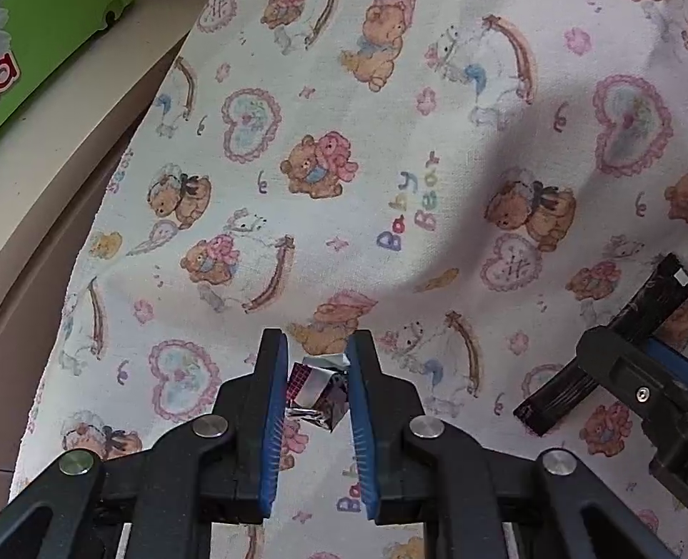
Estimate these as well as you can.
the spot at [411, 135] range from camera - 16 cm
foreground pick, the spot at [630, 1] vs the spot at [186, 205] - the spot at [630, 1]
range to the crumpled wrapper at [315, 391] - 13 cm
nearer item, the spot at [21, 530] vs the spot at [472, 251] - the spot at [21, 530]
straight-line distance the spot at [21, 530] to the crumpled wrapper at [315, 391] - 9 cm
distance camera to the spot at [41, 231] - 20 cm
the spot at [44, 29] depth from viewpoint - 19 cm
